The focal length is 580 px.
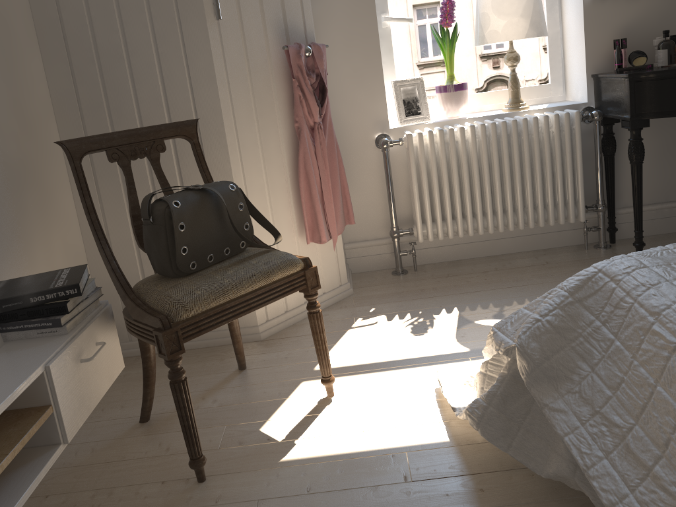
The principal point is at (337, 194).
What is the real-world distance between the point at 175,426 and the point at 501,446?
989 millimetres

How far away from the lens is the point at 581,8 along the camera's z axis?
2.70 meters

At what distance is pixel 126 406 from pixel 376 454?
90 cm

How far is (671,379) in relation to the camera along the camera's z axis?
0.95 meters

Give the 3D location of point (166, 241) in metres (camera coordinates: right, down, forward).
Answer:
(-0.46, 0.12, 1.57)

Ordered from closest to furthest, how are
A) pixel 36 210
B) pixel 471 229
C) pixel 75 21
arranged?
pixel 36 210, pixel 75 21, pixel 471 229

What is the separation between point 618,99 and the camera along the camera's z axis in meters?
2.52

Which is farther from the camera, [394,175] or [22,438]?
[394,175]

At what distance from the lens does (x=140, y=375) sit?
6.97 feet

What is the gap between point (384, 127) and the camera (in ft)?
9.16

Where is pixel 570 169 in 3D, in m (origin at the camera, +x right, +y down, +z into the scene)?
(1.06, -0.12, 2.67)

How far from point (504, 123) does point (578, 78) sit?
53cm

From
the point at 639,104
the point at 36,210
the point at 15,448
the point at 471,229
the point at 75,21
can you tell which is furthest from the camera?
the point at 471,229

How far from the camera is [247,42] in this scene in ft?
7.20

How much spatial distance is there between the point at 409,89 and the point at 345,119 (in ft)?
1.15

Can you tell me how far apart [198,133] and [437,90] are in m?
1.25

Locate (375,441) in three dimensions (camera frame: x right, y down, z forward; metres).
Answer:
(0.10, 0.66, 1.56)

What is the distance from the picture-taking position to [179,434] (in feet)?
5.65

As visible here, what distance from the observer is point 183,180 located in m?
2.18

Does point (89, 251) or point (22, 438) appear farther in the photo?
point (89, 251)

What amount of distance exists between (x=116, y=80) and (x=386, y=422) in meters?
1.49

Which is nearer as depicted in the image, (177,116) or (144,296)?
(144,296)

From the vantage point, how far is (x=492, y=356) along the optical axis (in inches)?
60.7
